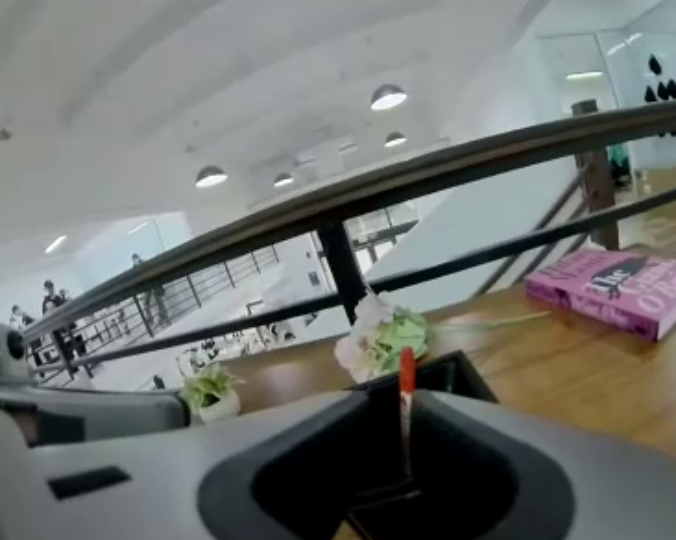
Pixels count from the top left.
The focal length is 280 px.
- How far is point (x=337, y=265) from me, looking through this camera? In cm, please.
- Roughly 59.9 centimetres from the viewpoint.
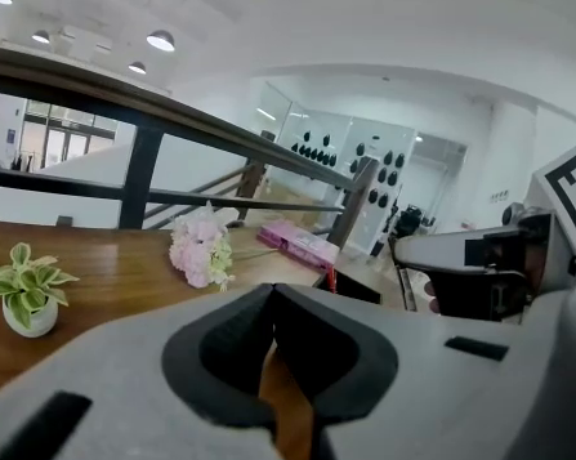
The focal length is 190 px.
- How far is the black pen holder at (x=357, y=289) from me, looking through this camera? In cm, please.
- Roughly 27.7 centimetres from the viewpoint.
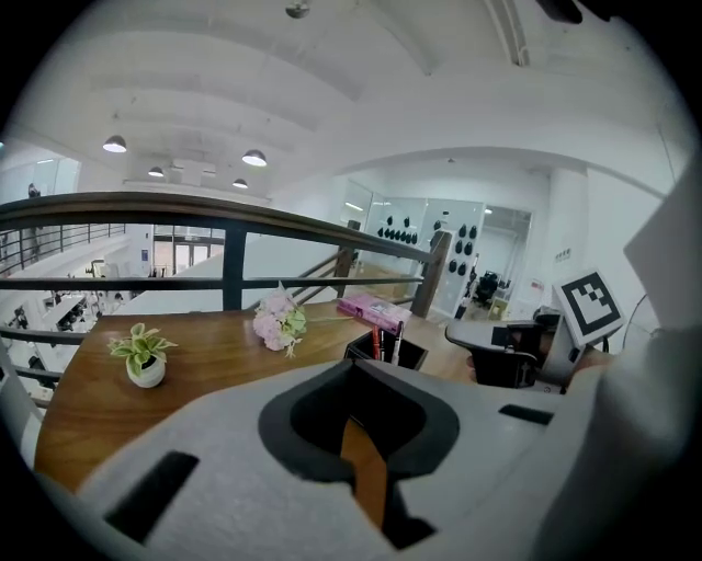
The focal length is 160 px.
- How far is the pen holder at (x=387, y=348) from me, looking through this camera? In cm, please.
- Roughly 24.5 centimetres from the viewpoint.
